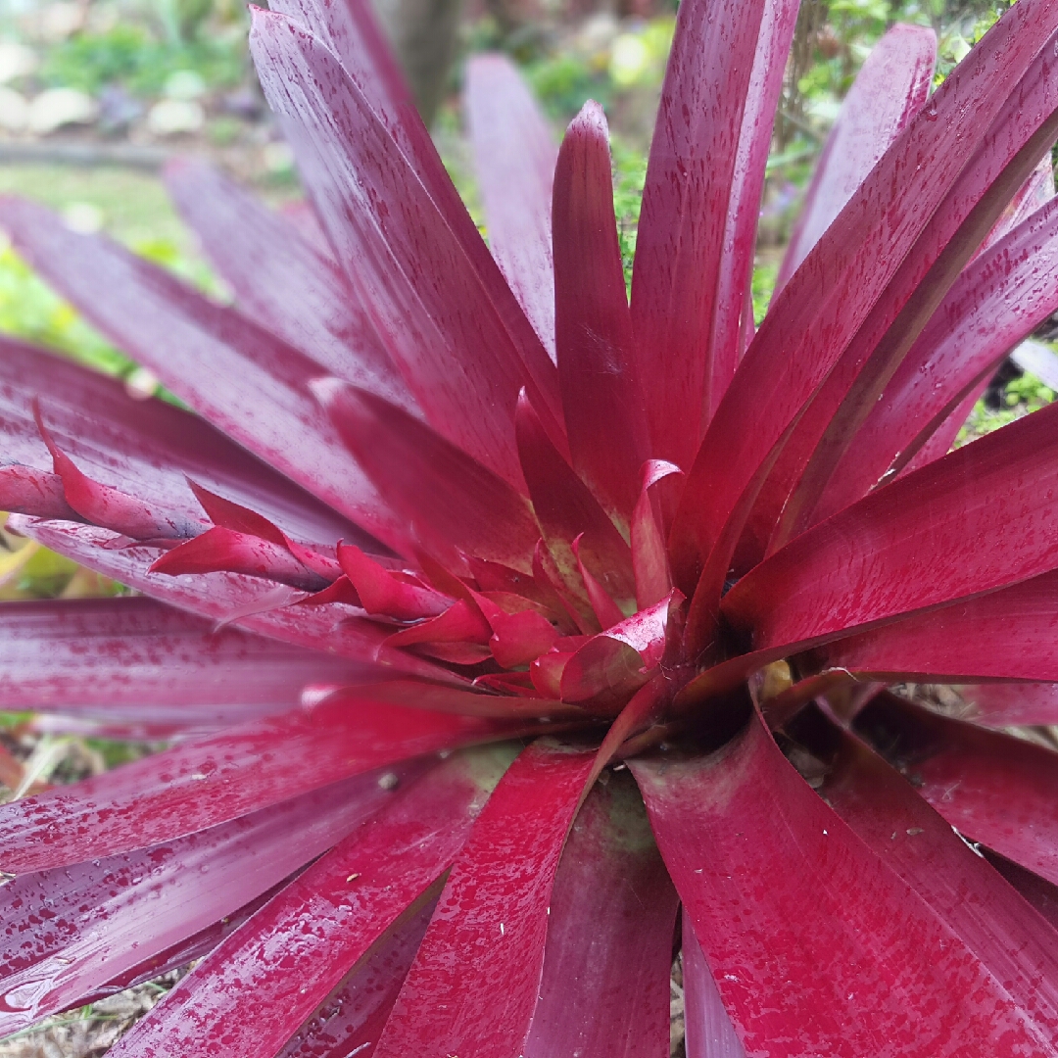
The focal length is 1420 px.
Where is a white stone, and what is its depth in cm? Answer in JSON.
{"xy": [61, 110], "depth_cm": 471.3}
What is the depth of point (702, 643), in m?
2.051
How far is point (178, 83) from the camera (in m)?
4.903
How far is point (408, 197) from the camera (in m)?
2.062
